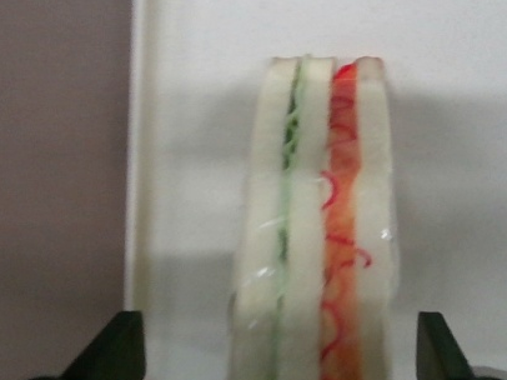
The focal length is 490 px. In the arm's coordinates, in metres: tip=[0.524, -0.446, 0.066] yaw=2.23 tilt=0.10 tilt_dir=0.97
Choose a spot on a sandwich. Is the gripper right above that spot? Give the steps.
Sandwich: pixel (319, 260)
Going straight down, the gripper lands at: (284, 320)
Error right in the image ≈ 0.012 m
Error up in the image ≈ 0.025 m
Image right, in the arm's axes = (cos(yaw), sin(yaw)) = (cos(2.23), sin(2.23)) = (-0.612, 0.790)
Image up, in the arm's axes = (-sin(yaw), cos(yaw)) = (-0.790, -0.612)
Move = error right × image right + error up × image up = 0.012 × (-0.612, 0.790) + 0.025 × (-0.790, -0.612) = (-0.027, -0.006) m
New position = tip + move = (0.524, -0.446) + (-0.027, -0.006) = (0.497, -0.452) m
Length of the move = √((-0.027)² + (-0.006)²) = 0.028 m
Lined up (within 0.02 m)? 0.028 ≥ 0.02, so no
